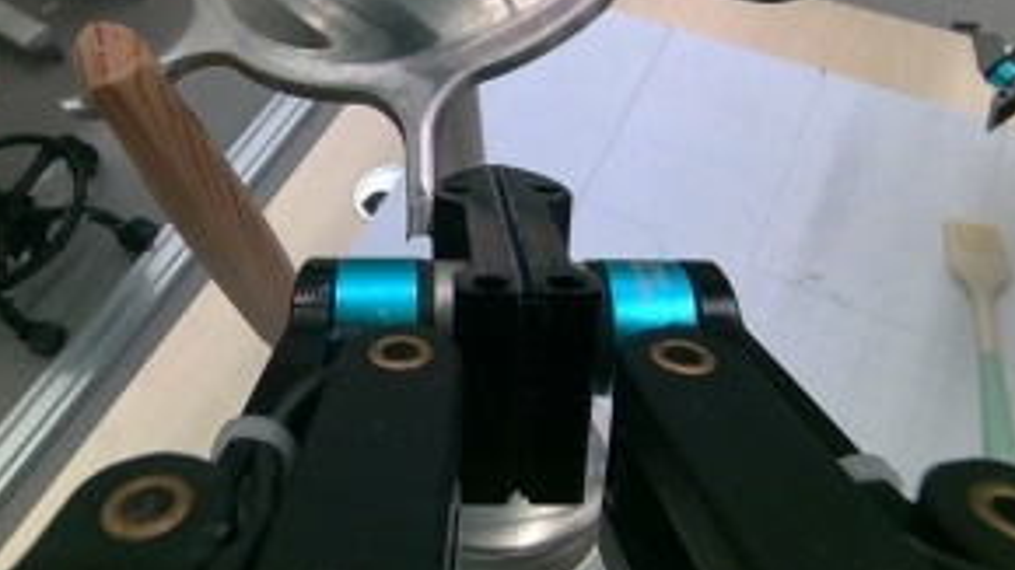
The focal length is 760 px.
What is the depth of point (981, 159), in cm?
53.7
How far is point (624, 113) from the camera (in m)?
0.595
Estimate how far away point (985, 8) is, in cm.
141.2
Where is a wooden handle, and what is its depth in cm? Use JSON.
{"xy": [194, 187], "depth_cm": 14.1}
